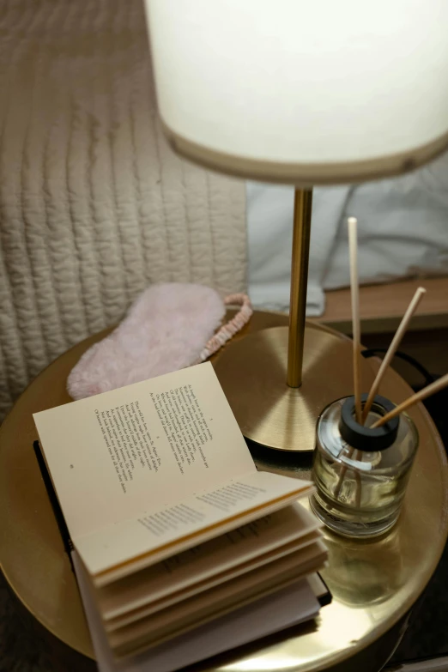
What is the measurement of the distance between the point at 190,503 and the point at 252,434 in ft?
0.40

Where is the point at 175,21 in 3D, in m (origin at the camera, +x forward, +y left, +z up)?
(0.37, 0.03, 0.19)

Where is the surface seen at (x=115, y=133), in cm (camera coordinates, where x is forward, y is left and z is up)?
(88, 16, 29)

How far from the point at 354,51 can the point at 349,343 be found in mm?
430

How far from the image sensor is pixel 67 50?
1.08m

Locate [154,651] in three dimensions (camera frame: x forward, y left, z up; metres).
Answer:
(0.45, 0.05, -0.23)

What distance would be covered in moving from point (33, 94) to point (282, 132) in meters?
0.73

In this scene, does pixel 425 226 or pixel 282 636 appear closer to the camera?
pixel 282 636

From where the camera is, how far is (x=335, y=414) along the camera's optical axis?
0.55 metres

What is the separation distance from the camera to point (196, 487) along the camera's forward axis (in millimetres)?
550

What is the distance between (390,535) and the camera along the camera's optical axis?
22.2 inches

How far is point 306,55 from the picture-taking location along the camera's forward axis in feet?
1.09

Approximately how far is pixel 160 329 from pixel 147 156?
264 mm

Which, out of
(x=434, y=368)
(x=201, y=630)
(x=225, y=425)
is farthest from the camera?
(x=434, y=368)

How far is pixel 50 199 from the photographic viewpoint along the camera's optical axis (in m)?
0.84

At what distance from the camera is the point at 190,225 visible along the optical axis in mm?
886

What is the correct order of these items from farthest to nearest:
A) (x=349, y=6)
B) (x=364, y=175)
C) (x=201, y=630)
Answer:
(x=201, y=630) > (x=364, y=175) > (x=349, y=6)

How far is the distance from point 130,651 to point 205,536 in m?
0.10

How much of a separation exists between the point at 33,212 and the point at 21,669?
64 centimetres

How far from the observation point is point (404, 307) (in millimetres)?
989

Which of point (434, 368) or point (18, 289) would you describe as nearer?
point (18, 289)

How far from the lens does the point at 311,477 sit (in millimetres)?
606

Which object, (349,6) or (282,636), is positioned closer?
(349,6)
